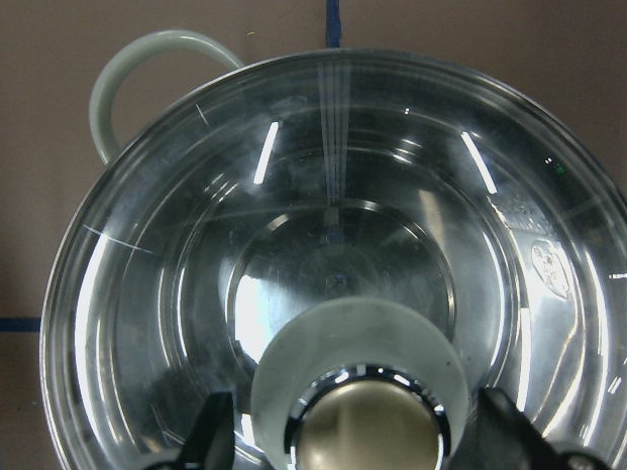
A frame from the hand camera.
Which has the larger distance to the camera, the point at (310, 430) or the point at (136, 283)? Use a full sentence. Ranking the point at (310, 430) and the point at (136, 283) by depth, the farther comes out as the point at (136, 283).
how far the point at (412, 334) from the point at (332, 398)
Give it in centimetres. Round it. Use a full sentence. The direct distance between the point at (412, 334) and the point at (332, 398) works out to 4 cm.
Taking depth into account, what's the distance between the point at (136, 283) and the point at (310, 430), in centimetres? Round it. Use a full sentence. The distance of the point at (136, 283) from the point at (310, 430) is about 12 cm.
Is the point at (24, 29) further away from the camera than the point at (412, 334)? yes
Measured from the camera, is the point at (332, 398) farther than the point at (489, 133)? no
Roughly how far is the point at (489, 133) from the point at (102, 56) in the actual scene, in centimetres? Round it. Use a full sentence. The point at (489, 133) and the point at (102, 56) are 25 cm apart.
